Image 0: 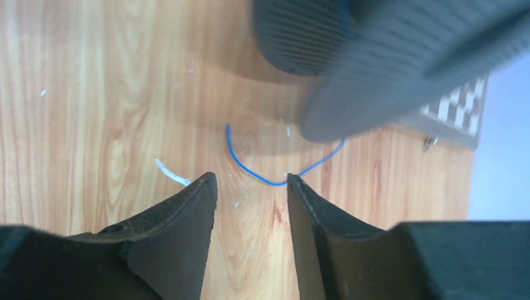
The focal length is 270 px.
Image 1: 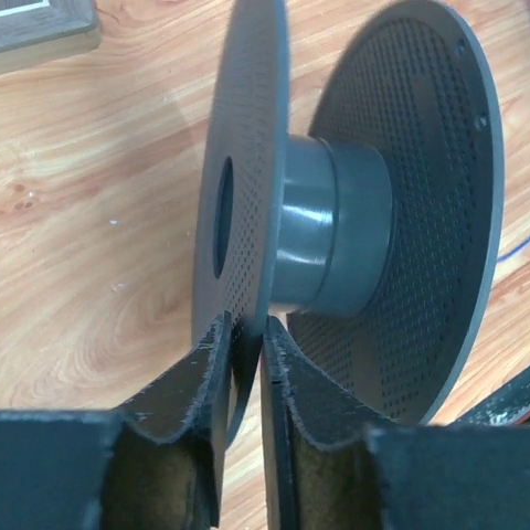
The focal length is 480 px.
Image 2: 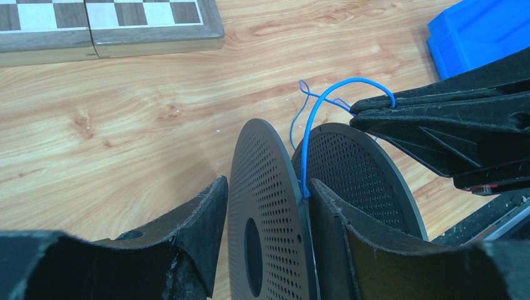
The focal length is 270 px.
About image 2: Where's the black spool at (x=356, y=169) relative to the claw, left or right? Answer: right
